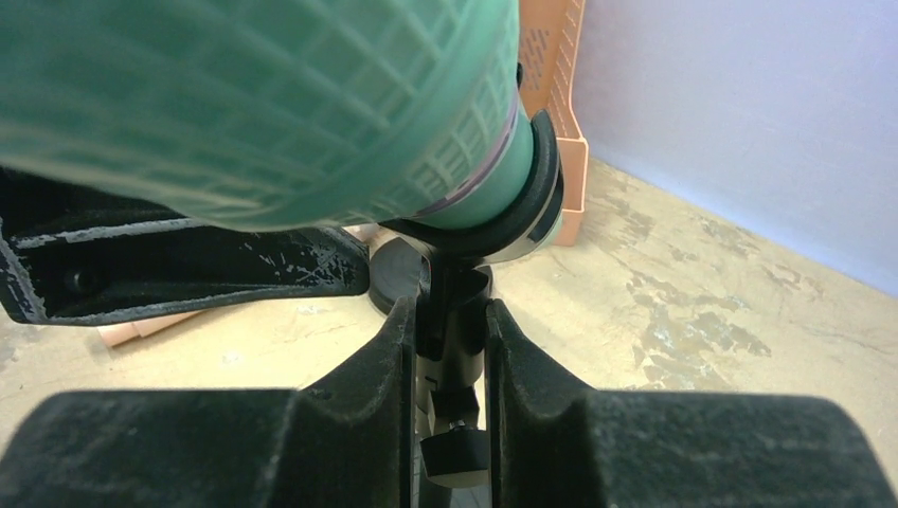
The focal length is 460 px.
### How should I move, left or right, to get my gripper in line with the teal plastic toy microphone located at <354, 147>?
left

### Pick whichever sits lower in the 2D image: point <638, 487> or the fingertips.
point <638, 487>

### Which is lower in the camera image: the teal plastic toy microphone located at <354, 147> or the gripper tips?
the gripper tips

